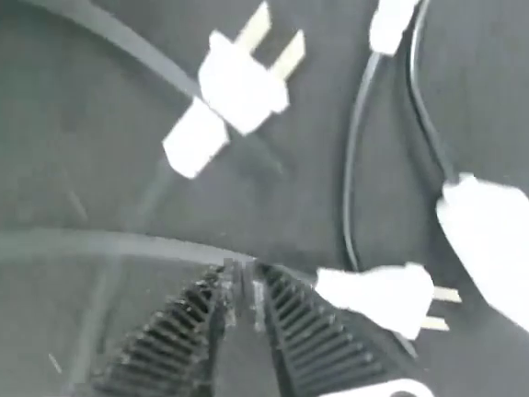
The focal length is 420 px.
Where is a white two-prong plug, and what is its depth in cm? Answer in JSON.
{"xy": [242, 91], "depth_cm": 13.0}
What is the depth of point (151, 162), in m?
0.134
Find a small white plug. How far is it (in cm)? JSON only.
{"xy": [389, 22], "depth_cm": 13.0}
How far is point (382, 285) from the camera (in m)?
0.152
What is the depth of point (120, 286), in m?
0.146
